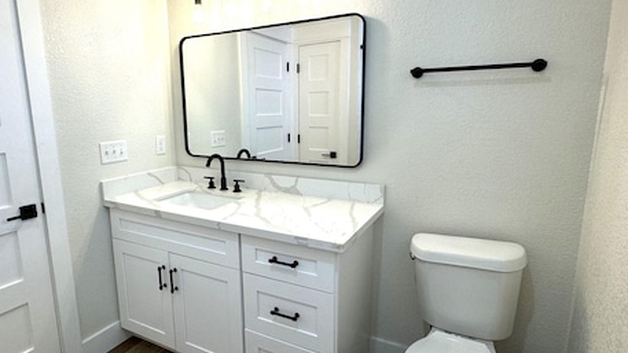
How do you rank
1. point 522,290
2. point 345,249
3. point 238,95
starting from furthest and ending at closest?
point 238,95 > point 522,290 > point 345,249

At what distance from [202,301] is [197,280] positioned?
102 millimetres

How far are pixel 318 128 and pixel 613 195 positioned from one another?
1175 millimetres

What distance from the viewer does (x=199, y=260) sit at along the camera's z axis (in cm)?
169

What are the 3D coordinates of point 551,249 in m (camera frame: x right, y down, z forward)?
(0.97, 0.30, 1.62)

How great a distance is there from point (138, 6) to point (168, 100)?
551 mm

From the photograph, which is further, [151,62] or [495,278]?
[151,62]

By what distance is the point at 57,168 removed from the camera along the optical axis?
1658 mm

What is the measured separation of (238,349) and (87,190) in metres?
1.09

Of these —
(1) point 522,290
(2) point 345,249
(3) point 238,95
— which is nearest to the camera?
(2) point 345,249

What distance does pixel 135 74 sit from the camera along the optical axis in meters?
2.02

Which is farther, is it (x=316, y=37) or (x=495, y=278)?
(x=316, y=37)

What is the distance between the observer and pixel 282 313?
154 centimetres

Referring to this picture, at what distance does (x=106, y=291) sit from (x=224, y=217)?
0.95 meters

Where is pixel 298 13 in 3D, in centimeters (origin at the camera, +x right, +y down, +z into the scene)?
(-8, -82, 185)

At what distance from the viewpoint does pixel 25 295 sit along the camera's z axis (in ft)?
5.26

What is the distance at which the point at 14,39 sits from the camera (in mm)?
1456

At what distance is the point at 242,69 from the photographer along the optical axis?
205 centimetres

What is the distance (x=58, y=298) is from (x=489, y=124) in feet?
7.05

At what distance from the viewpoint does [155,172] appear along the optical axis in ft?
7.23

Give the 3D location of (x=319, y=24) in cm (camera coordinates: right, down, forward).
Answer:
(2, -74, 179)

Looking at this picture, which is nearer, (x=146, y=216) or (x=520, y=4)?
(x=520, y=4)

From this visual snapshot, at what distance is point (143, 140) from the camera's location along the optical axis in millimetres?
2110
